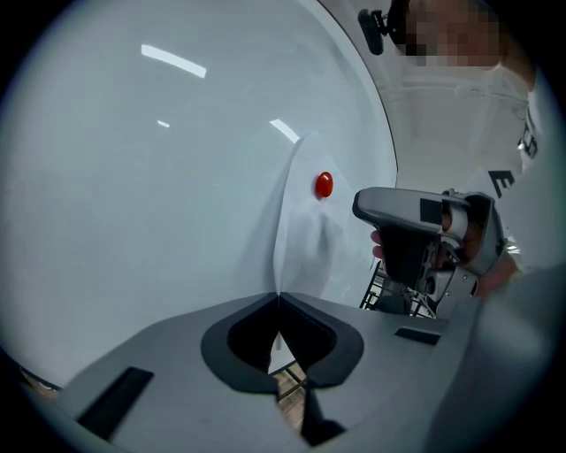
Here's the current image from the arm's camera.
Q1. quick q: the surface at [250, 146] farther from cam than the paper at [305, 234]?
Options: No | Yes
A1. No

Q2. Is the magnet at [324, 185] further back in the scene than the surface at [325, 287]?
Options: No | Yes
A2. No

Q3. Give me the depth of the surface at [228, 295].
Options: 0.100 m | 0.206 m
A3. 0.100 m

